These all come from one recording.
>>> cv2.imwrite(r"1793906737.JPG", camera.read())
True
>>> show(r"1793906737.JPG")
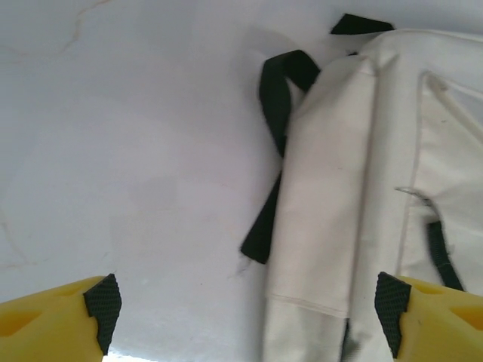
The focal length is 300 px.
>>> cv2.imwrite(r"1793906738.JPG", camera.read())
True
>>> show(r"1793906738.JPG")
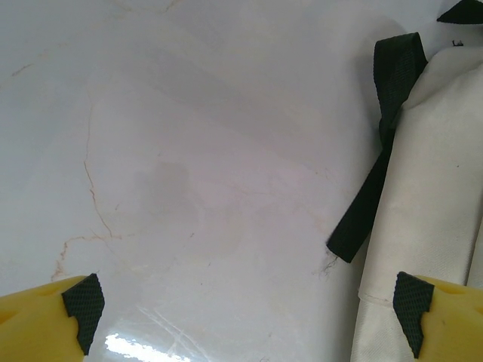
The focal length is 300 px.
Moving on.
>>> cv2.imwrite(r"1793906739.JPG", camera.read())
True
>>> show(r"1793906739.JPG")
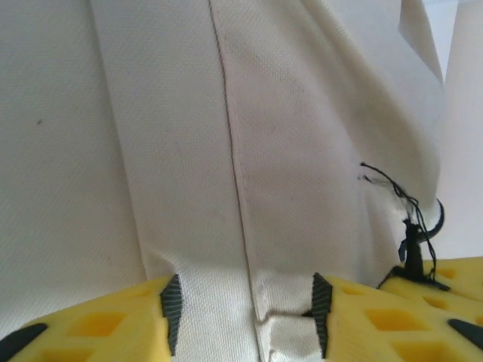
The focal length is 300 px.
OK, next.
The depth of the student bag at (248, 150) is 0.104 m.
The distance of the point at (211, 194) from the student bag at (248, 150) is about 0.020 m.
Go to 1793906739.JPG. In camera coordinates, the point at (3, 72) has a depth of 0.073 m.
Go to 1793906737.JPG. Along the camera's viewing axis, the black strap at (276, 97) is 0.206 m out.
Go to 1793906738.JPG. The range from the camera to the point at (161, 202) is 0.187 m.
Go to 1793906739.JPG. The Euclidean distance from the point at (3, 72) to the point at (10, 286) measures 0.059 m.
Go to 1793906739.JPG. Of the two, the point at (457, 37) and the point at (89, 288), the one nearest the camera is the point at (89, 288).
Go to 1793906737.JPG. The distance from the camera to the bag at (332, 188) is 0.204 m.
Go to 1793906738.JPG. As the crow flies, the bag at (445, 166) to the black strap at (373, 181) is 0.049 m.
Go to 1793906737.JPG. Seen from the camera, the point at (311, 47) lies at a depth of 0.260 m.
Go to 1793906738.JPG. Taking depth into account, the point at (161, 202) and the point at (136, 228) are 0.021 m apart.
